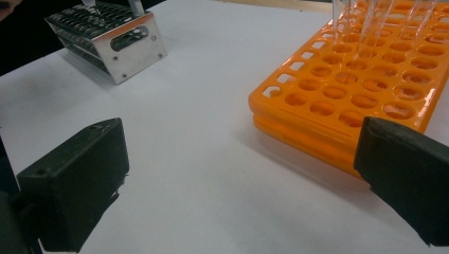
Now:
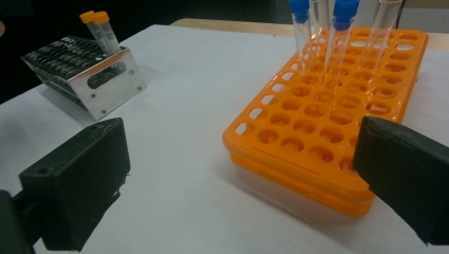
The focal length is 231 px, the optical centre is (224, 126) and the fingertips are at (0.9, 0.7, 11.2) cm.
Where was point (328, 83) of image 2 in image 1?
[362, 52]
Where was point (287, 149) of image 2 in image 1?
[317, 112]
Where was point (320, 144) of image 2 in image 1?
[352, 109]
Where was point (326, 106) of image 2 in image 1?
[359, 74]
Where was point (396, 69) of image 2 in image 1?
[438, 41]
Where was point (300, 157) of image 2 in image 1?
[330, 120]
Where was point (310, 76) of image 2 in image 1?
[343, 46]
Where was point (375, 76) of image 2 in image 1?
[414, 47]
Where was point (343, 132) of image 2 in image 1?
[377, 99]
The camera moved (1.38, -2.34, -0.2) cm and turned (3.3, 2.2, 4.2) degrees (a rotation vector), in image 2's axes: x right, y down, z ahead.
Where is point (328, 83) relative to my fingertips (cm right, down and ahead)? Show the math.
In image 1: (362, 52)
Lens distortion: small
Corrected for the turn = (362, 52) rotated by (-3.3, -2.2, -4.2) degrees = (343, 59)
Disparity in y = 59 - 83 = -24 px
Pixels from centre = 59 - 126 = -67 px
Depth = (focal length * move down - pixels from centre * move ahead) / disparity = (231 * (-2.34) - (-67) * (-0.2)) / (-24) = (-540.54 - 13.4) / (-24) = -553.94 / (-24) = 23.1 cm
Right of the camera = (x - centre x) * depth / focal length = (328 - 224) * 23.1 / 231 = 10.4 cm
Down from the camera = (y - centre y) * depth / focal length = (83 - 126) * 23.1 / 231 = -4.3 cm
From the fingertips = (right, down, depth) - fingertips = (10.4, -4.3, 23.1) - (0.9, 0.7, 11.2) = (9.5, -5.0, 11.9) cm
Is that point where the fingertips would close? no
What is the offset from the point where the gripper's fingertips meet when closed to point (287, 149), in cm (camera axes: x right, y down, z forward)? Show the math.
In image 1: (317, 112)
Lens distortion: small
Corrected for the turn = (317, 112) rotated by (-3.3, -2.2, -4.2) degrees = (306, 119)
Disparity in y = 119 - 149 = -30 px
Pixels from centre = 119 - 126 = -7 px
Depth = (focal length * move down - pixels from centre * move ahead) / disparity = (231 * (-2.34) - (-7) * (-0.2)) / (-30) = (-540.54 - 1.4) / (-30) = -541.94 / (-30) = 18.1 cm
Right of the camera = (x - centre x) * depth / focal length = (287 - 224) * 18.1 / 231 = 4.9 cm
Down from the camera = (y - centre y) * depth / focal length = (149 - 126) * 18.1 / 231 = 1.8 cm
From the fingertips = (right, down, depth) - fingertips = (4.9, 1.8, 18.1) - (0.9, 0.7, 11.2) = (4.0, 1.1, 6.9) cm
Is that point where the fingertips would close? no
